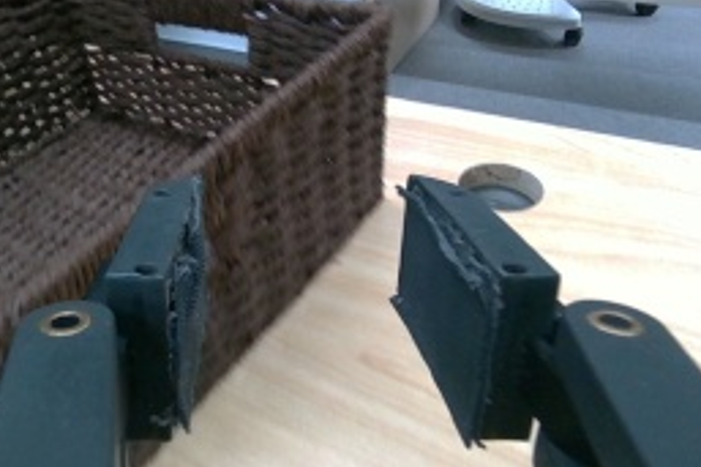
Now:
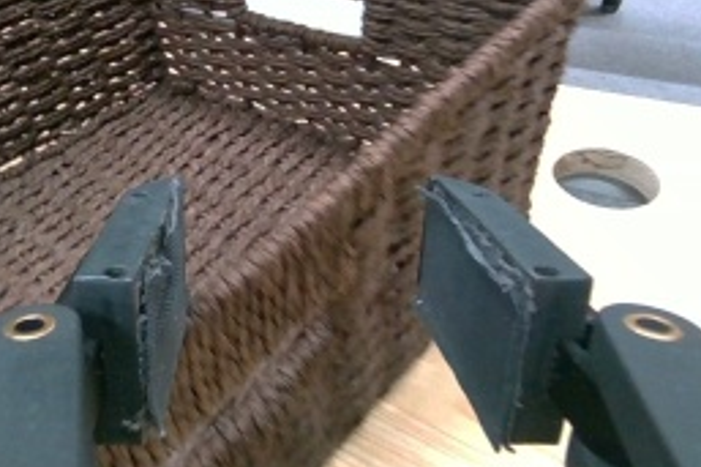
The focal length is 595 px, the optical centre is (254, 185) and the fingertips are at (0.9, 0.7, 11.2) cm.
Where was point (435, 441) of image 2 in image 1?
[347, 385]
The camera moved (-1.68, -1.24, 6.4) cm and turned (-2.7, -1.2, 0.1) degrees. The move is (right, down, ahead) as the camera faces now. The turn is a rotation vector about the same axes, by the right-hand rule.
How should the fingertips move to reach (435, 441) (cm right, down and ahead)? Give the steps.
Match in image 1: (347, 385)
Lens distortion: small
Corrected for the turn = (347, 385) rotated by (2.7, 1.2, -0.1) degrees = (359, 355)
Shift in y = 355 − 441 = -86 px
Pixels from centre = 355 − 185 = 170 px
Depth = (focal length × move down − pixels from centre × move ahead) / shift = (595 × (-1.24) − 170 × 6.4) / (-86) = (-737.8 − 1088) / (-86) = -1825.8 / (-86) = 21.2 cm
Right of the camera = (x − centre x) × depth / focal length = (435 − 254) × 21.2 / 595 = 6.4 cm
Down from the camera = (y − centre y) × depth / focal length = (441 − 185) × 21.2 / 595 = 9.1 cm
From the fingertips = (right, down, depth) − fingertips = (6.4, 9.1, 21.2) − (0.9, 0.7, 11.2) = (5.5, 8.4, 10.0) cm
Between the fingers? no
